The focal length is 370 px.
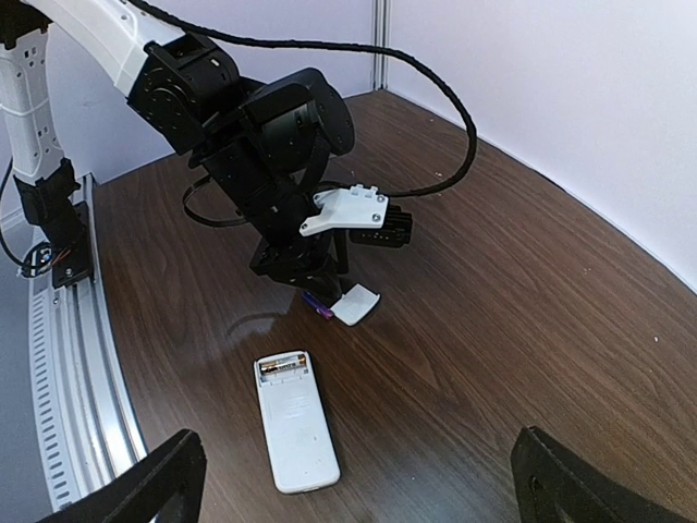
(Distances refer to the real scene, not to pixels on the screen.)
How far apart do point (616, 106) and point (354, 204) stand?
1.553ft

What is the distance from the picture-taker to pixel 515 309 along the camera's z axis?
0.40 meters

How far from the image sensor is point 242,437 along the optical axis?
296 mm

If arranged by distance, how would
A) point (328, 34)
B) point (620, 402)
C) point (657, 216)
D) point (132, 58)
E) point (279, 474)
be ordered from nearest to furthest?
point (132, 58), point (279, 474), point (620, 402), point (657, 216), point (328, 34)

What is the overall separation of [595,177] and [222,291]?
606 mm

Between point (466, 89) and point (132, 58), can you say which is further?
point (466, 89)

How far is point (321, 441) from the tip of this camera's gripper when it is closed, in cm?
21.4

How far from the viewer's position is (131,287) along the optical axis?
414mm

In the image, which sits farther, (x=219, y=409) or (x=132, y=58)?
(x=219, y=409)

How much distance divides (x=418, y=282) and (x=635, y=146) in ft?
1.38

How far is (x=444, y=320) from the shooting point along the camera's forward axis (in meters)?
0.39

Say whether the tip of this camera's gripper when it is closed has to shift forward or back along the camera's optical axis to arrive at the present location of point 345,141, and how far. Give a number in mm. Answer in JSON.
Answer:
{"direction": "forward", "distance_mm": 171}

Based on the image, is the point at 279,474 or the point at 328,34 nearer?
the point at 279,474

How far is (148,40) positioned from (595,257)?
1.892ft

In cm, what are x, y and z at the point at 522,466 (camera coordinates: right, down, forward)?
(4.8, 5.9, 8.6)

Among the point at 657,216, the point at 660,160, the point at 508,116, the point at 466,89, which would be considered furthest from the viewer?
the point at 466,89

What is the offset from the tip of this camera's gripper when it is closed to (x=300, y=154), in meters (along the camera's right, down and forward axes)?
(-0.041, -0.130, 0.166)

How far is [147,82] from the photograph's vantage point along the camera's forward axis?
0.22 meters

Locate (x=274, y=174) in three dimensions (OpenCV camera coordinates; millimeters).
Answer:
(-65, -69, 292)

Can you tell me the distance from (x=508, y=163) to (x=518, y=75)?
0.17 meters

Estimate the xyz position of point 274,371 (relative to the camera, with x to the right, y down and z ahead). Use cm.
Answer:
(-7.4, 10.4, 32.9)

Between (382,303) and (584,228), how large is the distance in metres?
0.35

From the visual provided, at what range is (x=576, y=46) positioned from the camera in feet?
1.49

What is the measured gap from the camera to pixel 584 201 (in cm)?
54.9

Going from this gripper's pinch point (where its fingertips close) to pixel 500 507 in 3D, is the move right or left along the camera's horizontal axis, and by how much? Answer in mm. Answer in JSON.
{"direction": "right", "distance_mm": 123}

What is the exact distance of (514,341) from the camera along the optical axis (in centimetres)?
36.8

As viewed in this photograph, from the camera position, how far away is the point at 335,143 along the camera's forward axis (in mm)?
253
